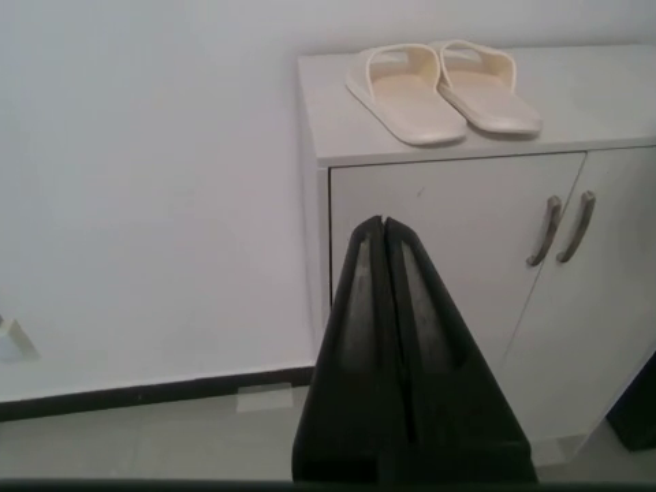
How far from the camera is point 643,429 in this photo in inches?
25.81

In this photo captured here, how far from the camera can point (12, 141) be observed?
496 millimetres

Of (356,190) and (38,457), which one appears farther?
(38,457)

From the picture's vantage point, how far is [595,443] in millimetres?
763

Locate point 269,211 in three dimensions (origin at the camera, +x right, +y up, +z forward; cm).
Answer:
(-7.6, 4.6, 58.8)

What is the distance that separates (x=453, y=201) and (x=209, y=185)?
33.1 centimetres

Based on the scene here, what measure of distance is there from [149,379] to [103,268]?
250 millimetres

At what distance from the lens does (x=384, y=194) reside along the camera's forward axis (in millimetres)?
315

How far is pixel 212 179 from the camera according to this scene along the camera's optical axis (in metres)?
0.552

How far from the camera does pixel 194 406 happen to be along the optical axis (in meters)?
0.800

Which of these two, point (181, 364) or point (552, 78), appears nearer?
point (552, 78)

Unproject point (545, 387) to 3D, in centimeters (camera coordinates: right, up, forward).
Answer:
(27.5, -17.9, 54.5)

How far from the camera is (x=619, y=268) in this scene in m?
0.410

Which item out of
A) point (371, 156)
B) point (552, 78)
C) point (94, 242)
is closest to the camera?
point (371, 156)

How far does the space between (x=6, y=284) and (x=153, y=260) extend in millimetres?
197

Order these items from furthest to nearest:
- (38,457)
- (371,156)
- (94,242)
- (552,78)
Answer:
(38,457), (94,242), (552,78), (371,156)

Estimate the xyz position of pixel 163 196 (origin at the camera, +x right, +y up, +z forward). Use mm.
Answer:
(-203, 62, 557)

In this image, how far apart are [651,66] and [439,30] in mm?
230

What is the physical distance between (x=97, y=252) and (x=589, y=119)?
578mm

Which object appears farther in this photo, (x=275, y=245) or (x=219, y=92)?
(x=275, y=245)

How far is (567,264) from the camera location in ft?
1.306

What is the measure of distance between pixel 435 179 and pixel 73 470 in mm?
768

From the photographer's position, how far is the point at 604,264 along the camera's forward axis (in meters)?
0.405
